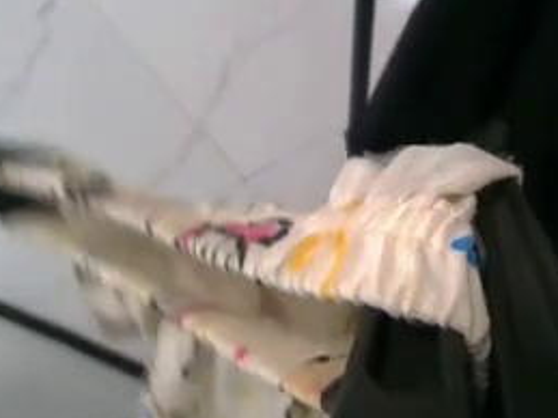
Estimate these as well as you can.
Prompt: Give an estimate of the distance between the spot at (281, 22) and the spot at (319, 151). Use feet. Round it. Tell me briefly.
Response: 1 ft or so.

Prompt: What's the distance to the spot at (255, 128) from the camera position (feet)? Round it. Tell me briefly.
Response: It's about 4 ft away.

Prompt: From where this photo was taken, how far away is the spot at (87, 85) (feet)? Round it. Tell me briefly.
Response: It's roughly 4 ft from the lens.

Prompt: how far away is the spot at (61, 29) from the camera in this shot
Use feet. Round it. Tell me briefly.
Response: Depth: 4 ft.

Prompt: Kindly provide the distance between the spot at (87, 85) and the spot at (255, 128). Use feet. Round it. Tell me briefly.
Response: I get 1 ft.

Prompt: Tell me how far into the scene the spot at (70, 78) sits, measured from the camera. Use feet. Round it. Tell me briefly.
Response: It's about 4 ft away.

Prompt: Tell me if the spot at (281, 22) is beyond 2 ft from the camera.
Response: Yes

